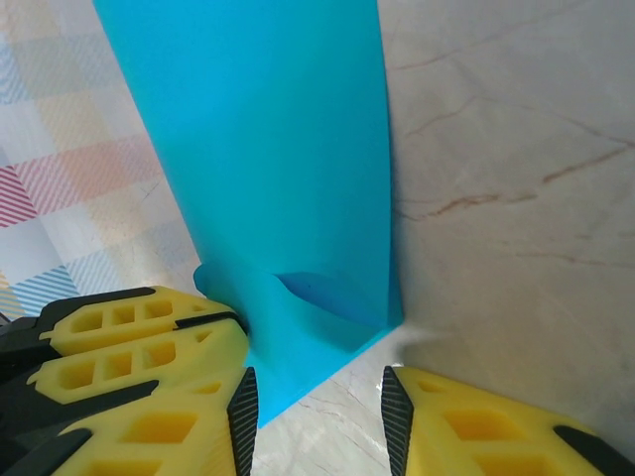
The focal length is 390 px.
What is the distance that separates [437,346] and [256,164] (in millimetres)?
60

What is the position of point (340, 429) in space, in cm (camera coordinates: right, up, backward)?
(0.9, -6.4, -13.0)

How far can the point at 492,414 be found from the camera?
67 mm

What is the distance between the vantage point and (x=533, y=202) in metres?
0.055

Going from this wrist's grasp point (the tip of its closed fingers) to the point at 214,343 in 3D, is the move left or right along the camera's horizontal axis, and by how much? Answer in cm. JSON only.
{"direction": "left", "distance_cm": 3.4}

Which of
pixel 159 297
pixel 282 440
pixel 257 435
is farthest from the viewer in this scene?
pixel 257 435

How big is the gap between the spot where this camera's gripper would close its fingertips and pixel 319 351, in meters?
0.018

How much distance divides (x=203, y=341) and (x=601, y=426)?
0.350 ft

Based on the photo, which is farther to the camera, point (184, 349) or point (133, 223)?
point (133, 223)

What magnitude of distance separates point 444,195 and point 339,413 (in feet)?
0.291

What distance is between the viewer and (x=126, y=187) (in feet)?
0.636

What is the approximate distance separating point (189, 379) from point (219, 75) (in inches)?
3.42

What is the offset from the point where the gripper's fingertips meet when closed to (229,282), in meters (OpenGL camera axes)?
(-0.031, 0.020, -0.046)

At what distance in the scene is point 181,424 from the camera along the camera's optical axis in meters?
0.069

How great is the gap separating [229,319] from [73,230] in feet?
1.075

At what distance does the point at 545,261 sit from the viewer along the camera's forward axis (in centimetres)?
5.7

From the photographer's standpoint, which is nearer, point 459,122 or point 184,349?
point 459,122

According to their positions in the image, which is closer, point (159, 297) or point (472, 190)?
point (472, 190)

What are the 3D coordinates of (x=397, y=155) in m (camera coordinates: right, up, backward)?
(0.015, 0.015, -0.068)

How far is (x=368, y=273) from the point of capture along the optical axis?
8.4 centimetres

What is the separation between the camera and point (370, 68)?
0.210ft

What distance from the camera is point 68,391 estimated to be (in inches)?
4.36

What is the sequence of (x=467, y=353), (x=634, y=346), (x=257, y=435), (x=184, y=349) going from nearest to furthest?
(x=634, y=346) → (x=467, y=353) → (x=184, y=349) → (x=257, y=435)

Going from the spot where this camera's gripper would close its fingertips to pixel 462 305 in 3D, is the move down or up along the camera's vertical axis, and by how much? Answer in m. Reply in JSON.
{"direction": "up", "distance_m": 0.023}

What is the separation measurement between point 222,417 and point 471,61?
0.221 ft

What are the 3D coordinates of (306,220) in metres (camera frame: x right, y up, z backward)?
(-0.002, 0.004, -0.093)

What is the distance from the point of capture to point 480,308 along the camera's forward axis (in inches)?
2.71
